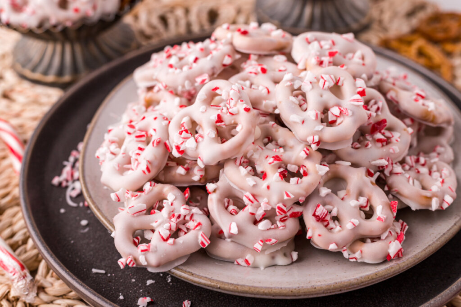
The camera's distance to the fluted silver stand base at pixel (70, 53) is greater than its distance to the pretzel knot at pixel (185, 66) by 0.147 m.
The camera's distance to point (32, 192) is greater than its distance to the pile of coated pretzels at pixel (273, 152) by 0.056 m.
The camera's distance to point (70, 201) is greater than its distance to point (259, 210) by 0.066 m.
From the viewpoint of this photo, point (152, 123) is 0.324 m away.
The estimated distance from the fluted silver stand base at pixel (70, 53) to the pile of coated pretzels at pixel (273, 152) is 0.234 m.
